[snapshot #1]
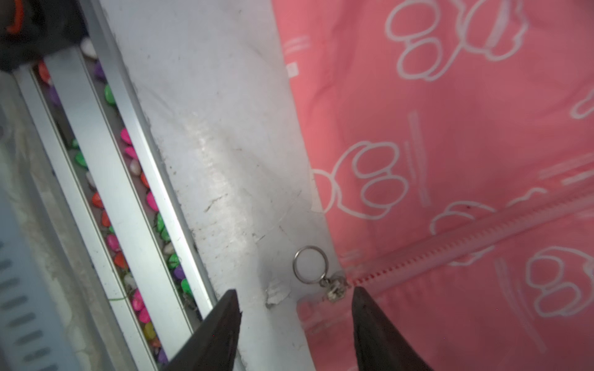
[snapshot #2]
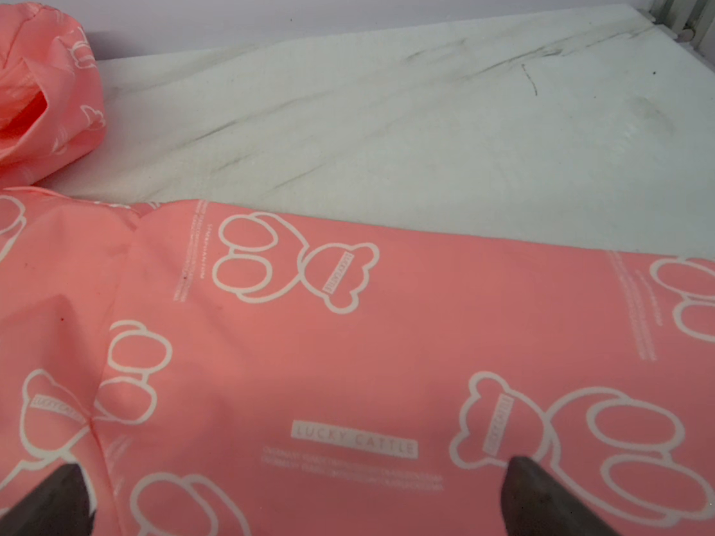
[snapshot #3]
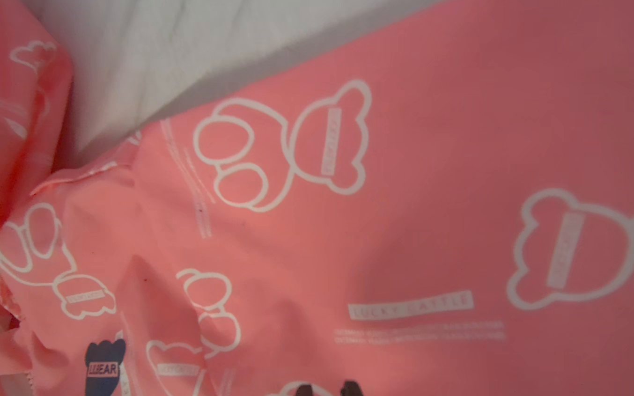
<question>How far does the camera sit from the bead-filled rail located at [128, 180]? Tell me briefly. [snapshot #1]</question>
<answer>Approximately 11.7 centimetres.</answer>
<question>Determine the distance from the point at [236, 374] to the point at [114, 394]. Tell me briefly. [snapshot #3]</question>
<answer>They're about 7.7 centimetres apart.</answer>
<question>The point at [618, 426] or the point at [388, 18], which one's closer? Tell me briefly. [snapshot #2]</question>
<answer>The nearer one is the point at [618, 426].</answer>
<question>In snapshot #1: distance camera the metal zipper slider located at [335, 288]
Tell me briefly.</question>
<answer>That's 12.5 centimetres.</answer>
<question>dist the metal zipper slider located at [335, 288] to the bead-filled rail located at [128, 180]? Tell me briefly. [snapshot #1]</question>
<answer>It's about 13.3 centimetres.</answer>
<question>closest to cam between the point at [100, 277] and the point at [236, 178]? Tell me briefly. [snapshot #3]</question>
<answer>The closer one is the point at [236, 178].</answer>
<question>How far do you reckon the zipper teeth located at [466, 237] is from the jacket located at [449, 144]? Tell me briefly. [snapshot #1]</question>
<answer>About 5.3 centimetres.</answer>
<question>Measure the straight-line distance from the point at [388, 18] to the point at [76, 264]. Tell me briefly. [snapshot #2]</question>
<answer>Around 32.5 centimetres.</answer>
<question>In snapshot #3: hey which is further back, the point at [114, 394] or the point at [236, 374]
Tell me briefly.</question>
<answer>The point at [114, 394] is more distant.</answer>
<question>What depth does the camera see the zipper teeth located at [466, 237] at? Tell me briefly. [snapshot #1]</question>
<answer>Its depth is about 12.2 centimetres.</answer>
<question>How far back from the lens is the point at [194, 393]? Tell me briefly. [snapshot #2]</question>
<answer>The depth is 15.2 centimetres.</answer>
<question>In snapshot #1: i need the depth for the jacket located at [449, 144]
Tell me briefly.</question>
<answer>11.6 centimetres.</answer>
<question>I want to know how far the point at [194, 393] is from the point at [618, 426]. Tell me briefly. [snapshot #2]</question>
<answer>Just about 14.2 centimetres.</answer>
